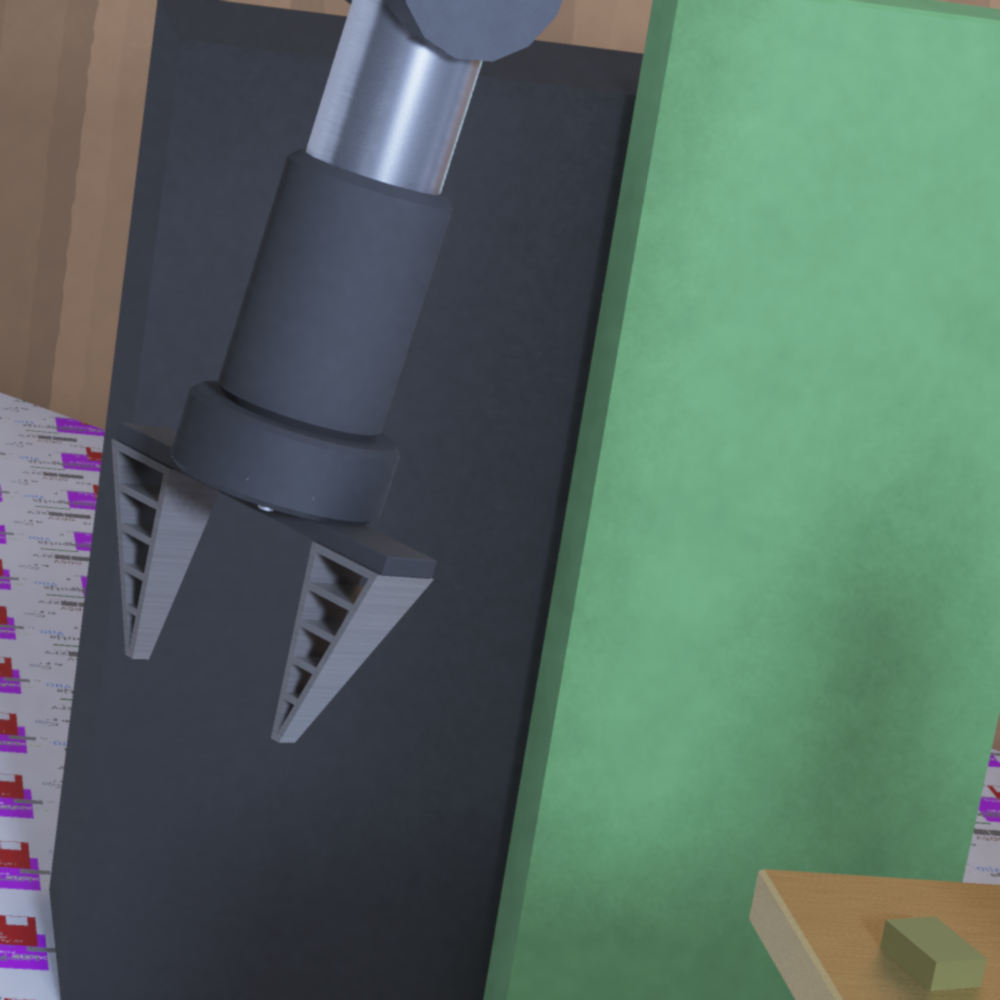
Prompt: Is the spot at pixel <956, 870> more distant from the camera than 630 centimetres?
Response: No

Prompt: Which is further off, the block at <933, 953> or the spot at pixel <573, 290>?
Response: The spot at pixel <573, 290>

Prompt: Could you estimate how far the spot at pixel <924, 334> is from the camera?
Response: 272 centimetres

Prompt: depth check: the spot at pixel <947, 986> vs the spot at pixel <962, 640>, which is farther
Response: The spot at pixel <962, 640>

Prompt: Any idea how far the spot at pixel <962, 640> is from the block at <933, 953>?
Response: 148 centimetres

